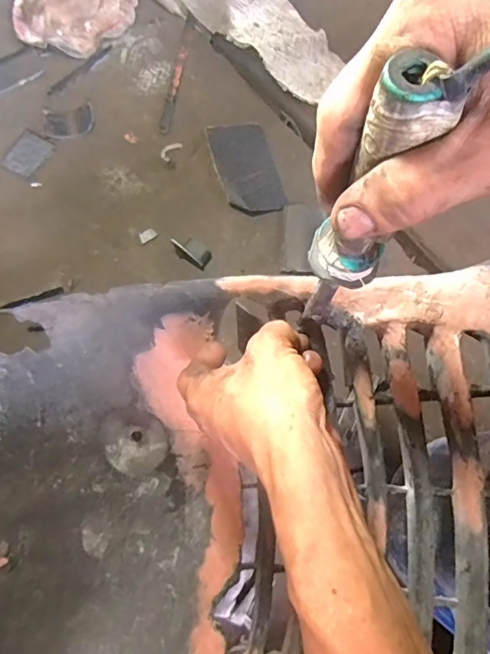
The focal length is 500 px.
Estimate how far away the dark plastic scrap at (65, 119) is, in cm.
58.8
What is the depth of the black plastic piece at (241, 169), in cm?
56.8
